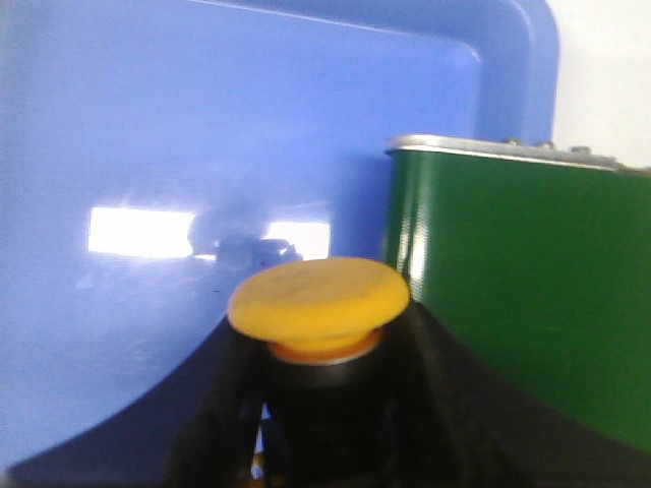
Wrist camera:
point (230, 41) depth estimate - 227 millimetres.
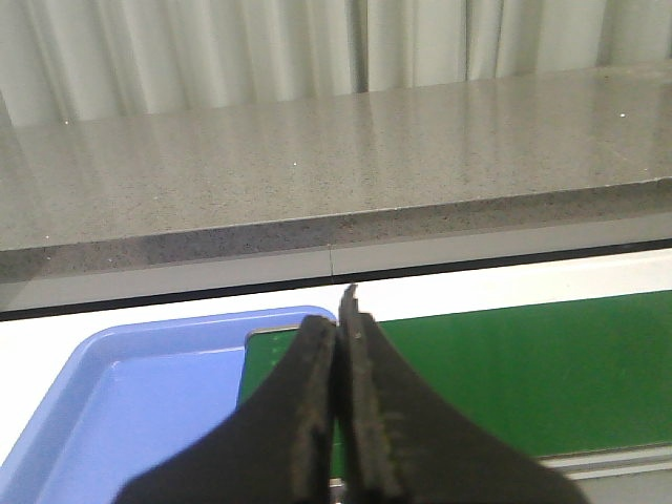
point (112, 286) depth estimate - 620 millimetres.
